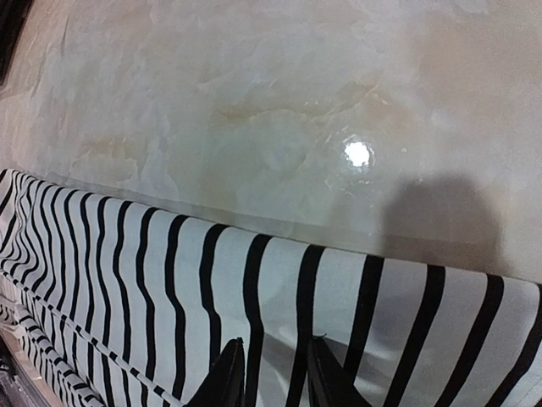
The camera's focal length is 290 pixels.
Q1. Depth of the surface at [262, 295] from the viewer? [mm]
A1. 96 mm

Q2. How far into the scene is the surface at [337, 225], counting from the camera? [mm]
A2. 94 mm

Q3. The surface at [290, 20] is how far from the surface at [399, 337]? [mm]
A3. 122 mm

